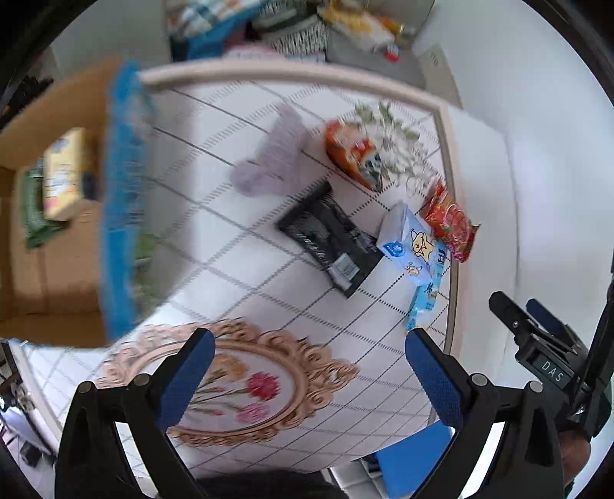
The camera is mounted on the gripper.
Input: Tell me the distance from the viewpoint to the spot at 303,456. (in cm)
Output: about 28.8 cm
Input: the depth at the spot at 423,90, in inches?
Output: about 24.6 in
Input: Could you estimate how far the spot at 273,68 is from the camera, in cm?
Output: about 22.6 cm
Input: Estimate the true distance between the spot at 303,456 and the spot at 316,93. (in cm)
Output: about 53.8 cm
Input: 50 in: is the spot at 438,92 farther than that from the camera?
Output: no
